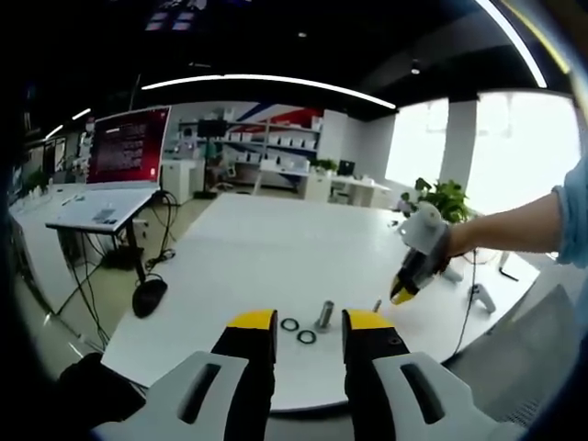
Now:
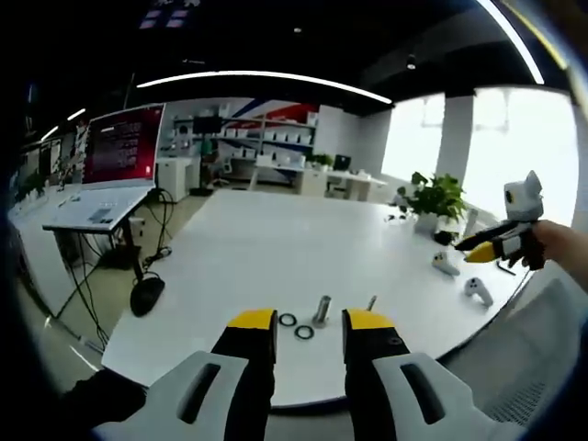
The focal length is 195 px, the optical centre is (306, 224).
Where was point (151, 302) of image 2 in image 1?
[153, 304]
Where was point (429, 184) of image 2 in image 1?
[432, 190]
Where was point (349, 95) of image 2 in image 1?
[353, 99]
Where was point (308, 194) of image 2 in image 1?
[311, 199]
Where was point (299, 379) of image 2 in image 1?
[300, 383]
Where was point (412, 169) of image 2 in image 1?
[415, 175]
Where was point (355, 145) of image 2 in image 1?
[359, 150]
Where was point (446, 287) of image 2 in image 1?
[449, 292]
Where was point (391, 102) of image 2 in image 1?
[395, 107]
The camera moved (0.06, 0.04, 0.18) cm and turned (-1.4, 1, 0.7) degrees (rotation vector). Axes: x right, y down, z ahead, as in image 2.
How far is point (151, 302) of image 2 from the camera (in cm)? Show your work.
Same point in image 1: (153, 304)
Lens distortion: too large to triangulate
Depth ≈ 26.7 cm
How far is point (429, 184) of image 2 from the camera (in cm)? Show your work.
Same point in image 1: (432, 190)
Lens distortion: too large to triangulate
Depth ≈ 93.0 cm
